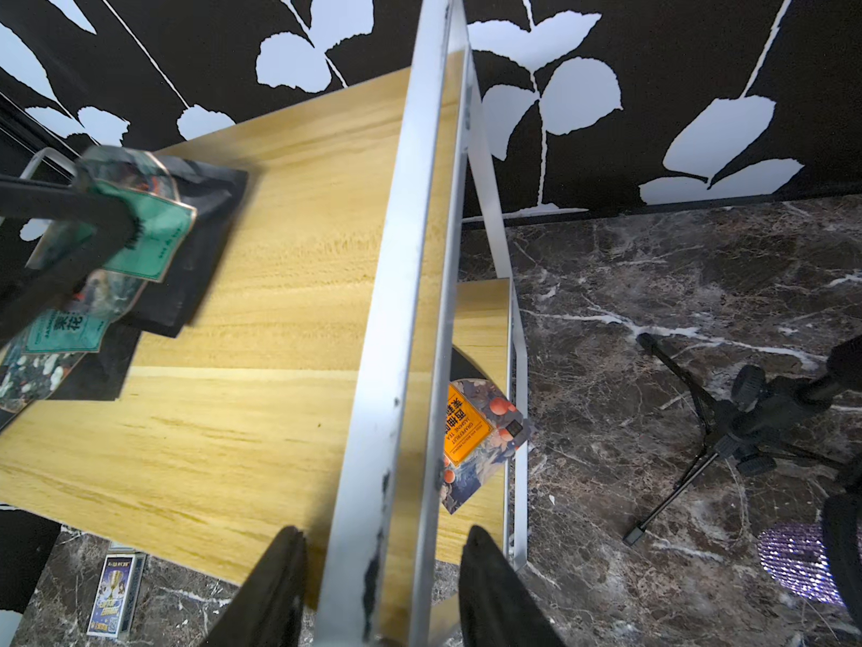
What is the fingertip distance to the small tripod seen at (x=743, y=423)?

313 mm.

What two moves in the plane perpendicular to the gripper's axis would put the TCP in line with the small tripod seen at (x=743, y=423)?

Right: 264 mm / down: 84 mm.

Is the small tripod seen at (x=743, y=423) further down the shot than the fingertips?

No.

